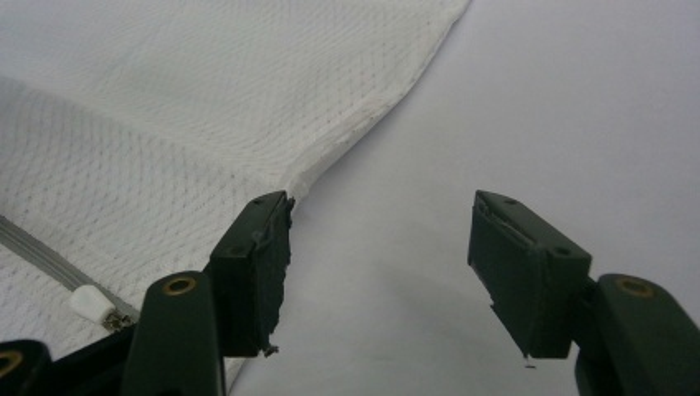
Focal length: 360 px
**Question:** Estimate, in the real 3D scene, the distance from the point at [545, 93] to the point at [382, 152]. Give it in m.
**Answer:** ~0.095 metres

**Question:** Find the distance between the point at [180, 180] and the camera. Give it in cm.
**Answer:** Looks like 18.2 centimetres.

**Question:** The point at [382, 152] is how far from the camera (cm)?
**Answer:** The camera is 18.0 centimetres from the point at [382, 152].

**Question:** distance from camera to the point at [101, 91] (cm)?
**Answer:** About 22.4 centimetres from the camera.

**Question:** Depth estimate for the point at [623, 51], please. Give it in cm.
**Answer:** Depth: 20.0 centimetres.

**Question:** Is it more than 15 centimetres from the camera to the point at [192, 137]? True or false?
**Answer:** true

